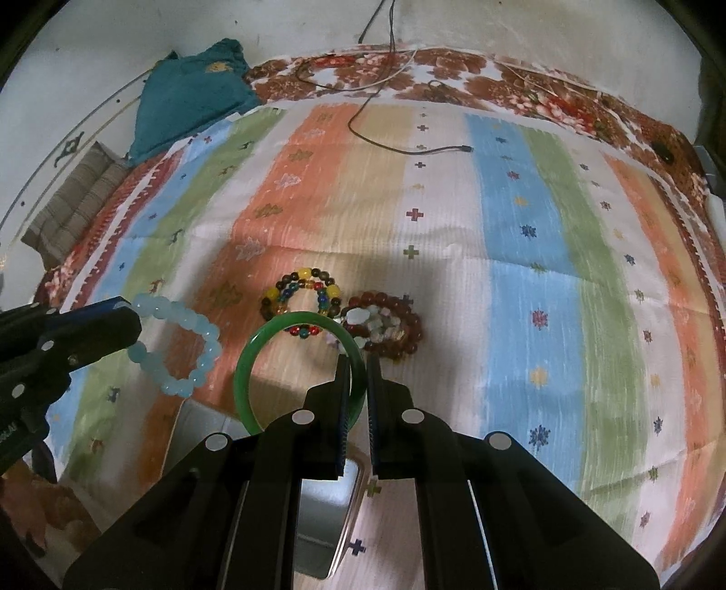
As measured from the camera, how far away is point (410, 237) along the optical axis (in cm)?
30.1

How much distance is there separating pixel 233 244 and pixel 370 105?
41.3 centimetres

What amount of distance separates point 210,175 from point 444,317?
0.461 meters

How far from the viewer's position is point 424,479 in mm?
55

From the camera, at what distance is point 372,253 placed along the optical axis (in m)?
0.297

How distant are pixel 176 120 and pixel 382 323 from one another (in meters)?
0.781

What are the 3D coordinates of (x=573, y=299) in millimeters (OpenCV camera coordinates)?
(233, 2, 243)

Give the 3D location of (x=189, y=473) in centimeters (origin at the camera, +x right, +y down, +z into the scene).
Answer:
(-4.4, 4.5, 5.0)

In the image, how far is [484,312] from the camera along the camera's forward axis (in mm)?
248

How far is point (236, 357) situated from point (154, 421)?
126 millimetres

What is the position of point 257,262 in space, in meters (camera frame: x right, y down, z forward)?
(-0.122, -0.041, 0.308)

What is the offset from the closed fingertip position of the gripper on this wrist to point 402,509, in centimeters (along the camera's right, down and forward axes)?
(3.1, 13.1, 4.2)

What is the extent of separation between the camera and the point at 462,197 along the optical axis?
12.88 inches

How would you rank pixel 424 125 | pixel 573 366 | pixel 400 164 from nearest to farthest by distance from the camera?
pixel 573 366
pixel 400 164
pixel 424 125

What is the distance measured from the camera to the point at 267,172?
39.5 cm

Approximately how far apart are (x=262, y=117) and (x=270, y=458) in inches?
26.27

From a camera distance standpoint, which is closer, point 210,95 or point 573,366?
point 573,366

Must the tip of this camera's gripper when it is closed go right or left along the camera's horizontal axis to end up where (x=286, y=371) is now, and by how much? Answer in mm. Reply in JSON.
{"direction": "left", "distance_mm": 71}

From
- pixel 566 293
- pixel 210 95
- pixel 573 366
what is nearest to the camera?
pixel 573 366

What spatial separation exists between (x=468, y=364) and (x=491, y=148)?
1.211 ft

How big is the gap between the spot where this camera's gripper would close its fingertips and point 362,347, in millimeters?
116

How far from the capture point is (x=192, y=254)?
323 millimetres

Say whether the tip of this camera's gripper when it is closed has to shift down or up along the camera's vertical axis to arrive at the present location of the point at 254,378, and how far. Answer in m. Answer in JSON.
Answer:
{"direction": "down", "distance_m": 0.039}

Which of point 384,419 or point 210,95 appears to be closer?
point 384,419

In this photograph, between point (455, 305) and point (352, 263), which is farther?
point (352, 263)

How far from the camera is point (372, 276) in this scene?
285 mm

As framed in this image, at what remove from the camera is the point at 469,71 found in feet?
1.725
